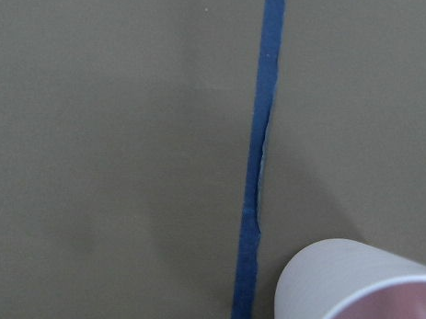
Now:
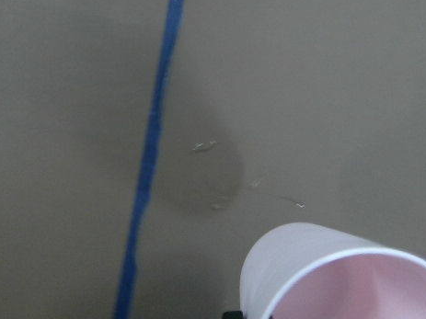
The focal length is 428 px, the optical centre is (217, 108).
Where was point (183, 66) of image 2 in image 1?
[284, 144]
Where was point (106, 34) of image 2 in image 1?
[179, 107]
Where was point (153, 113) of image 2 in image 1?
[247, 211]
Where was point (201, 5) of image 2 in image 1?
[303, 59]
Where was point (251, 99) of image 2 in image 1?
[381, 184]
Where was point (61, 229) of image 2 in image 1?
out of view
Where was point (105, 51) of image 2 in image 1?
[179, 129]
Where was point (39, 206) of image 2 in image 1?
out of view
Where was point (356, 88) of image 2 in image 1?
out of view
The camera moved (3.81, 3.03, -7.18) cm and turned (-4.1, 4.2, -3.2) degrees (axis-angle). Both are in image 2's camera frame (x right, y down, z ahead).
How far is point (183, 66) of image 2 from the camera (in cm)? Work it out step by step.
Match in image 1: (284, 144)
Lens distortion: small
Without the rotation = (284, 144) rotated by (4.1, -4.2, 3.2) degrees = (251, 116)
Parallax in x = 251 - 183 = 68 px
Pixels from centre = 251 - 217 = 34 px
Depth = (focal length × move right - pixels from centre × move ahead) / parallax = (428 × 3.81 - 34 × (-7.18)) / 68 = (1630.68 - (-244.12)) / 68 = 1874.8 / 68 = 27.6 cm
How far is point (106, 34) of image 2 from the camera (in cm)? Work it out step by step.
Match in image 1: (179, 107)
Lens distortion: small
Without the rotation = (179, 107) rotated by (4.1, -4.2, 3.2) degrees = (148, 73)
Parallax in x = 148 - 106 = 42 px
Pixels from centre = 148 - 217 = -69 px
Depth = (focal length × move right - pixels from centre × move ahead) / parallax = (428 × 3.81 - (-69) × (-7.18)) / 42 = (1630.68 - 495.42) / 42 = 1135.26 / 42 = 27.0 cm
